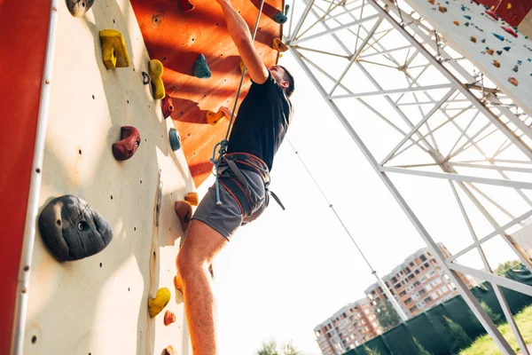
Operator: please estimate depth for the yellow climbing hold located at (x=113, y=49)
Options: 7.60m | 3.51m | 0.75m | 1.62m
Robot: 1.62m
Operator: How far off is the red climbing hold located at (x=127, y=143) from whoever took this picture?
Options: 2.56m | 1.05m | 1.64m
Robot: 1.64m
Operator: depth of the navy blue t-shirt
Options: 1.50m | 7.28m | 2.54m | 4.30m
Robot: 2.54m
Operator: Of the grey shorts and the spot at (x=19, y=62), which sits deeper in the scene?
Options: the grey shorts | the spot at (x=19, y=62)
Robot: the grey shorts
Operator: What is the Euclidean distance between the yellow climbing hold located at (x=113, y=49) and the navy blue t-shirt located at (x=262, y=121)?
Options: 1.16m | 0.82m | 1.63m
Robot: 1.16m
Operator: Determine the distance from the grey shorts located at (x=232, y=204) to the spot at (x=206, y=295).
Options: 0.20m | 0.57m | 0.28m | 0.40m
Robot: 0.57m
